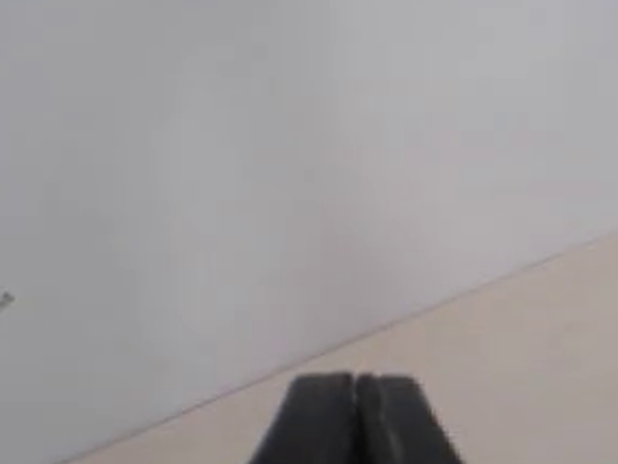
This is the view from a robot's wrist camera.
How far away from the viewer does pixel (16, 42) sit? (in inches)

Depth: 21.9 inches.

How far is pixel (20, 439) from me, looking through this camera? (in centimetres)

The depth is 66.9 centimetres.

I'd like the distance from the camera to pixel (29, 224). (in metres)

Somewhere near 0.606 metres.

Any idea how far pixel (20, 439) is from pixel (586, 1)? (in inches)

Looks like 18.4 inches.

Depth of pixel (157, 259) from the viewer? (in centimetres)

About 65.8 centimetres.

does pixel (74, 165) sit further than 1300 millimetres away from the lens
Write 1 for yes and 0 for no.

0

